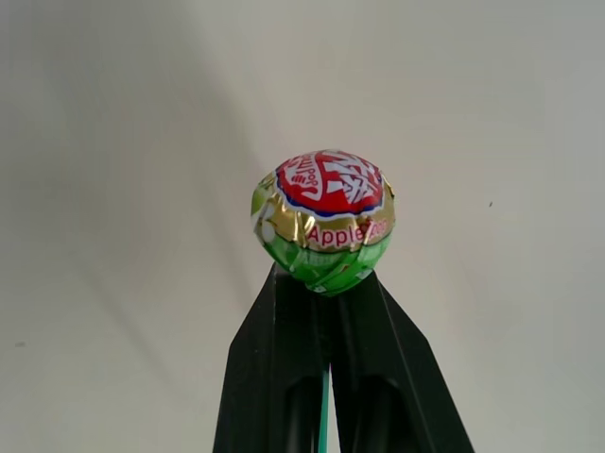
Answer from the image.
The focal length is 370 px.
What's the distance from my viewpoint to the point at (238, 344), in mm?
I'd say 64 millimetres.

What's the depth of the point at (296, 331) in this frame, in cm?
The camera is 6.3 centimetres from the point at (296, 331).

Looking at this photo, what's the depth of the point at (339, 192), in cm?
Roughly 6.7 centimetres from the viewpoint.

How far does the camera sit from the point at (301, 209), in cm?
About 6.6 centimetres.

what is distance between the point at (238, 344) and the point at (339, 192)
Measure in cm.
Approximately 3.2 centimetres.

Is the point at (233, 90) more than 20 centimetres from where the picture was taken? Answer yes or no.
no

